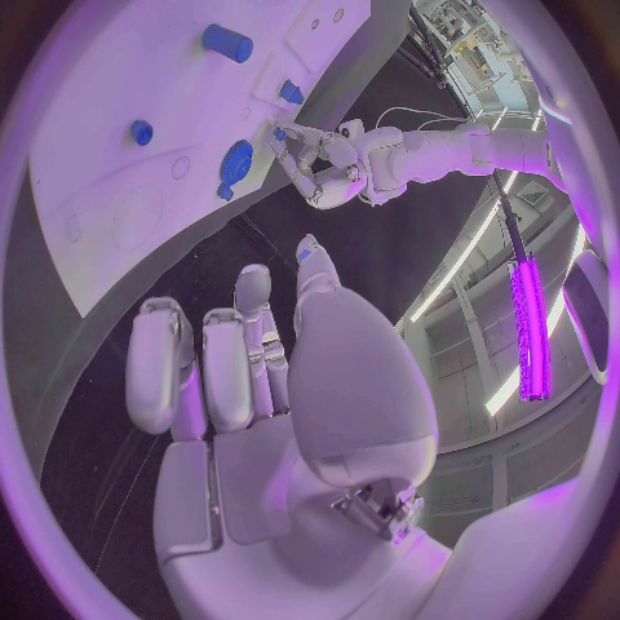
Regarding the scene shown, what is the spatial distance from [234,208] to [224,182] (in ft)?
0.359

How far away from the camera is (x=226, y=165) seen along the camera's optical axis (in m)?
0.227

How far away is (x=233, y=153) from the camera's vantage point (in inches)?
8.67

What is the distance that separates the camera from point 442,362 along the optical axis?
7.689 ft

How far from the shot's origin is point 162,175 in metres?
0.140

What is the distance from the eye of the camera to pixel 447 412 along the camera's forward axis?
1.965 metres

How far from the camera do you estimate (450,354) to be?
223.9 centimetres

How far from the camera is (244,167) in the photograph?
262 mm

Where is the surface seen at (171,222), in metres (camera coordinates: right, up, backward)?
(-0.196, 0.102, -0.202)

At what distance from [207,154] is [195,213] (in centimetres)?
8.8

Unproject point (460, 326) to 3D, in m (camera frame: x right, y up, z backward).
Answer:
(2.584, -0.227, -2.197)

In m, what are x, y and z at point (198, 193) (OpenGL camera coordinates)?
(-0.165, 0.145, -0.221)

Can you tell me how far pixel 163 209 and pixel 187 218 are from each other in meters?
0.061

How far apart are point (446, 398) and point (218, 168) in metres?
3.277

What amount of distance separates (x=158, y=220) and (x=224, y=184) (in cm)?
12.7

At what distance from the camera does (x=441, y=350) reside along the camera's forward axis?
2415 millimetres

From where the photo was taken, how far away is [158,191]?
149 mm
